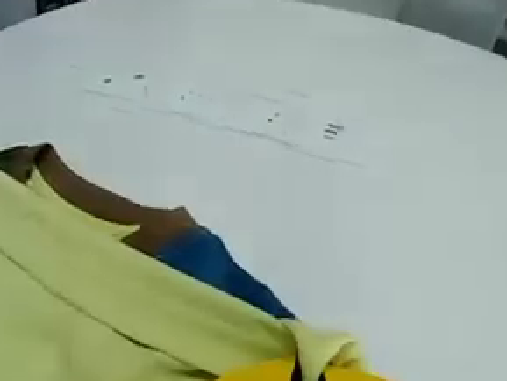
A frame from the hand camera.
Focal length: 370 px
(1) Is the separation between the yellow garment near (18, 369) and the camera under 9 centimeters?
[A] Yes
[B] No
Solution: B
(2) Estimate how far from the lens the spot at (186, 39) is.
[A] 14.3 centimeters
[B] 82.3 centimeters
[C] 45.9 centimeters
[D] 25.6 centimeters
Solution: C
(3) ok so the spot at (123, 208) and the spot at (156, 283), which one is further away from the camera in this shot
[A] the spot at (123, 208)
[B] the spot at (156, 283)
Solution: A
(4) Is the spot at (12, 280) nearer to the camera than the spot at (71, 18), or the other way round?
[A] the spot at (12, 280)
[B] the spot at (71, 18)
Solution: A
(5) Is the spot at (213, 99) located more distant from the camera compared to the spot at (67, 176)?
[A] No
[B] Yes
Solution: B
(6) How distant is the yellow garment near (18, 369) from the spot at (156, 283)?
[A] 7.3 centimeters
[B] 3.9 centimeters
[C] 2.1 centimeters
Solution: A
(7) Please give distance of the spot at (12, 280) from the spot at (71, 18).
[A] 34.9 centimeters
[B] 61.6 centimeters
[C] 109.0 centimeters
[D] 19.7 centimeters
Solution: B
